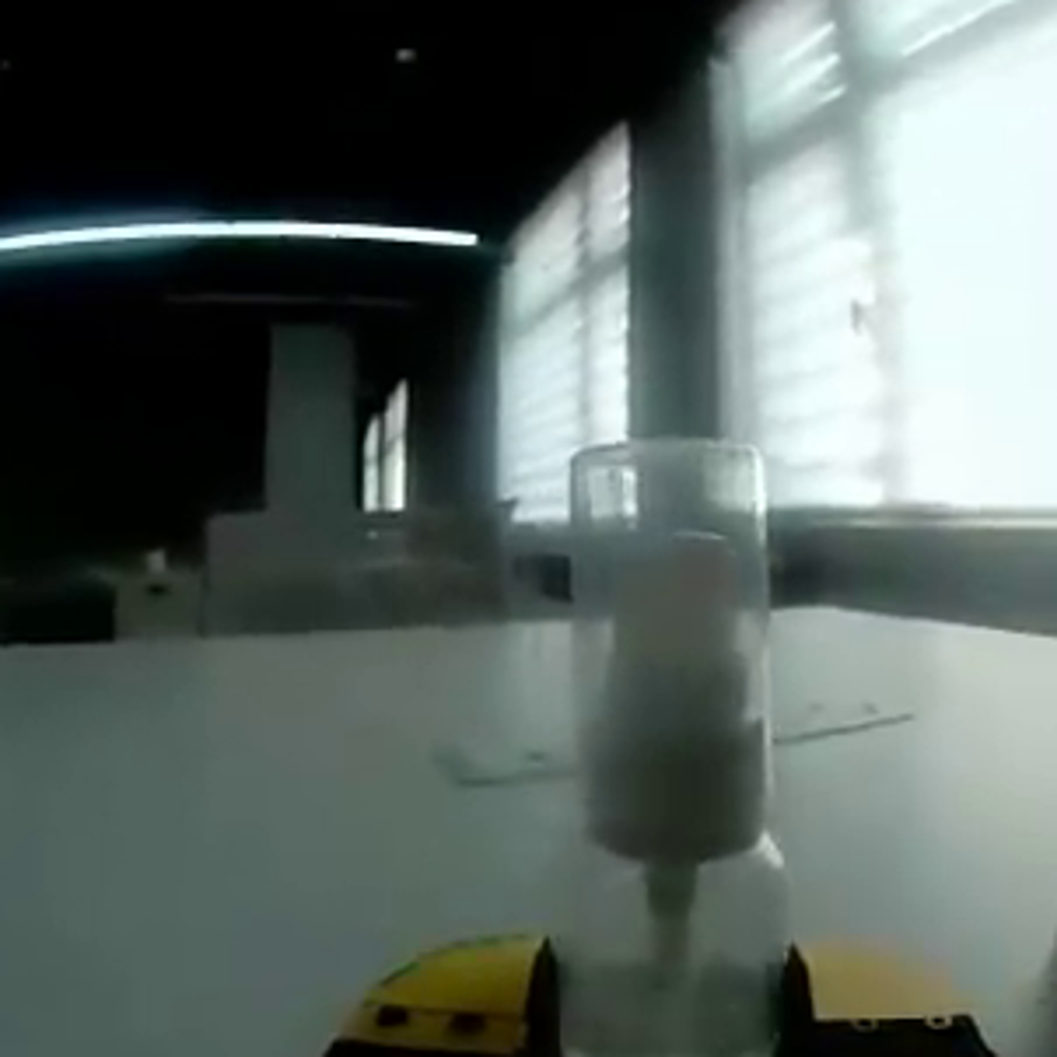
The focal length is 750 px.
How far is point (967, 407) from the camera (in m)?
1.451
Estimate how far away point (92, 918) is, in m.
0.175
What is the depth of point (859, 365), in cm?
173.8
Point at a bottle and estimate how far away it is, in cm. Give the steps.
Pixel: (673, 897)
Edge pixels: (575, 848), (775, 848)
Apparent size = 775 - 575 = 200 px
True size ≈ 2.5 cm
Distance = focal length * true size / apparent size = 750 * 2.5 / 200 = 9.4 cm
